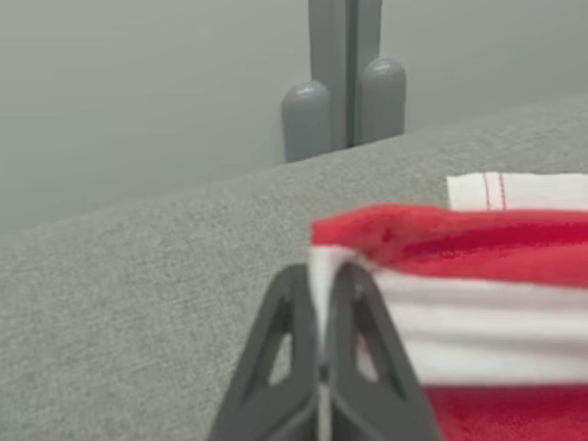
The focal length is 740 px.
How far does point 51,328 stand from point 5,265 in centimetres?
4.6

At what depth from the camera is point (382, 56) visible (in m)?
0.593

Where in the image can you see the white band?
[322,298]

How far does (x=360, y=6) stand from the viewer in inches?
21.46

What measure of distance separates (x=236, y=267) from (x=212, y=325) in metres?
0.028

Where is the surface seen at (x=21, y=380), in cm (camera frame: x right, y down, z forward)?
(-7.6, 4.5, 21.0)

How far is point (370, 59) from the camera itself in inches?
22.53

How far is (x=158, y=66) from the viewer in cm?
52.5

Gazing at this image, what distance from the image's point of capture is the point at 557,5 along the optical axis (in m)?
0.599

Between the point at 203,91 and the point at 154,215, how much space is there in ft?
0.946

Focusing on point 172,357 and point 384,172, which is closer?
point 172,357

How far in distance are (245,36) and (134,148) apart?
0.387 ft

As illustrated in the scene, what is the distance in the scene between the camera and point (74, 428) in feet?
0.631

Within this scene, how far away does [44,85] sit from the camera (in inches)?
20.10

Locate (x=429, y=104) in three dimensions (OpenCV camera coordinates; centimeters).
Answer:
(11.7, -10.0, 63.2)

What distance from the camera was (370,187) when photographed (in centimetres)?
27.5
